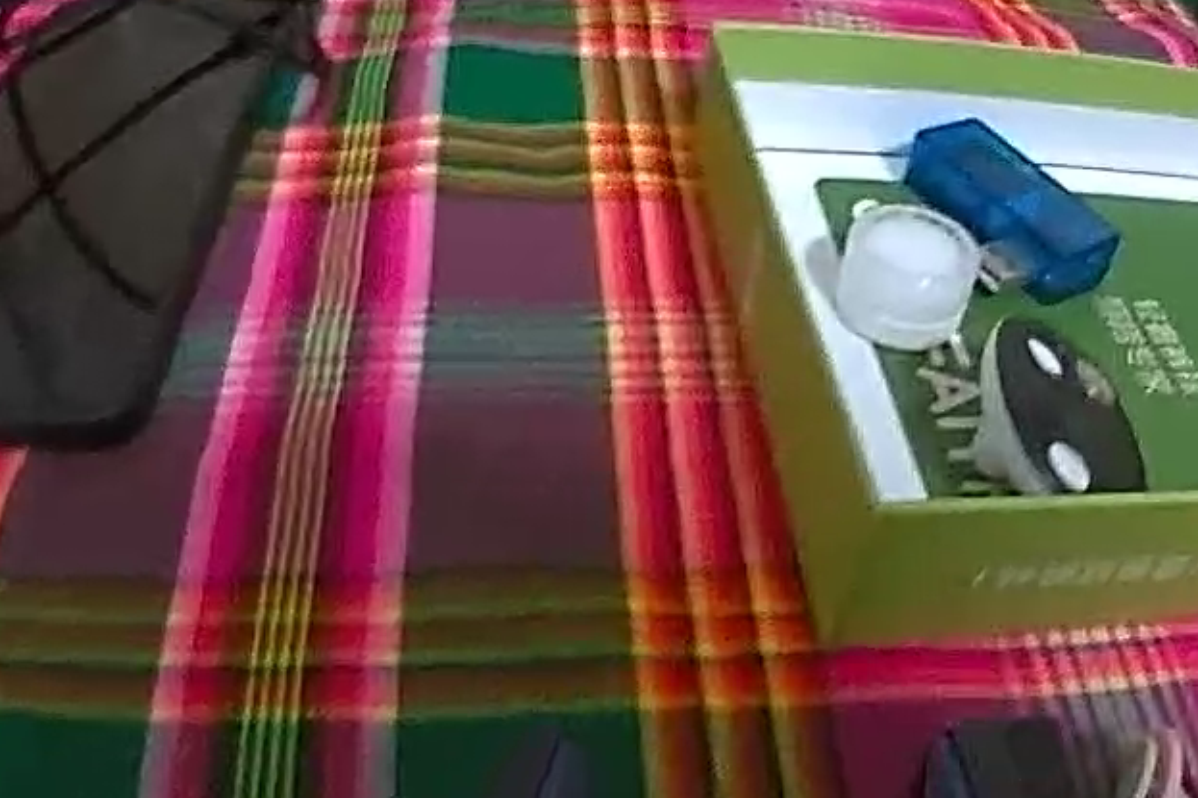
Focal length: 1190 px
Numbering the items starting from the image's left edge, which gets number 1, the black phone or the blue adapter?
the black phone
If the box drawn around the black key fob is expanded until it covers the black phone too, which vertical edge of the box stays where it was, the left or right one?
right
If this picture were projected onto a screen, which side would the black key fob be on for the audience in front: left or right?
right
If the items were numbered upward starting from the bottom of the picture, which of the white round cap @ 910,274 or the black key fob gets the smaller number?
the black key fob
